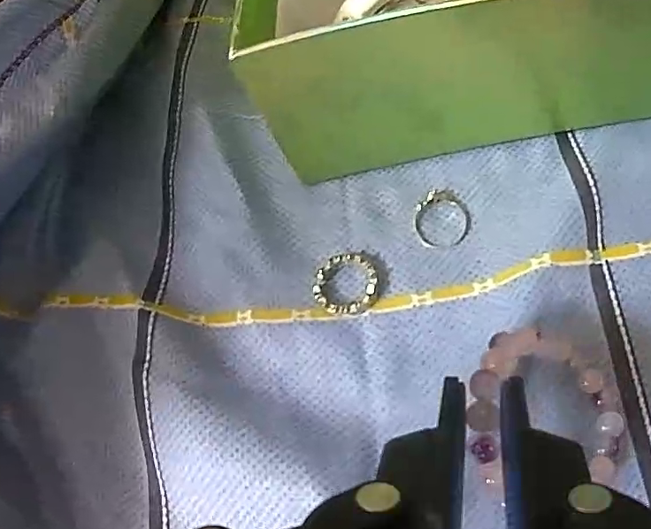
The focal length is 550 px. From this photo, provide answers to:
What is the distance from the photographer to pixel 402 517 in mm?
79

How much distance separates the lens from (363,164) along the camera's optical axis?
20.0 centimetres

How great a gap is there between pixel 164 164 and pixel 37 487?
5.74 inches

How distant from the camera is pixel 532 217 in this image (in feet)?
0.588

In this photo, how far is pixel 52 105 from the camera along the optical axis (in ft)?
0.629

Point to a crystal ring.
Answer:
(348, 280)

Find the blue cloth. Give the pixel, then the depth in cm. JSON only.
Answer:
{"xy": [267, 401], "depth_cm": 17.8}

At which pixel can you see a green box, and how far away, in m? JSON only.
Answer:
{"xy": [567, 72], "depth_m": 0.159}

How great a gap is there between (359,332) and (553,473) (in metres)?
0.103

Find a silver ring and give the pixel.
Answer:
[442,221]

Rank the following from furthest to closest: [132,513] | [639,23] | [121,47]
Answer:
[121,47] → [132,513] → [639,23]

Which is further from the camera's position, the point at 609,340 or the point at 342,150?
the point at 342,150

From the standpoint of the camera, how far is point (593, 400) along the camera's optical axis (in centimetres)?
14.7

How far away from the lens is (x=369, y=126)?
0.182 metres

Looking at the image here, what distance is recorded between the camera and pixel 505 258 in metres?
0.176

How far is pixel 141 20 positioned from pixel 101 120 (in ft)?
0.173

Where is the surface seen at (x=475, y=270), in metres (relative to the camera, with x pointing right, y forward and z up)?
(0.050, 0.178, -0.002)

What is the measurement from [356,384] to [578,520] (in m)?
0.108

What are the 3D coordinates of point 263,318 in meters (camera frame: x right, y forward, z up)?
(-0.022, 0.192, -0.019)

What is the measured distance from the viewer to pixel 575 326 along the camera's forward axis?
159 millimetres

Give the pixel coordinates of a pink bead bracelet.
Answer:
(593, 391)

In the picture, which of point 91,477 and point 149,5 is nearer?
point 91,477
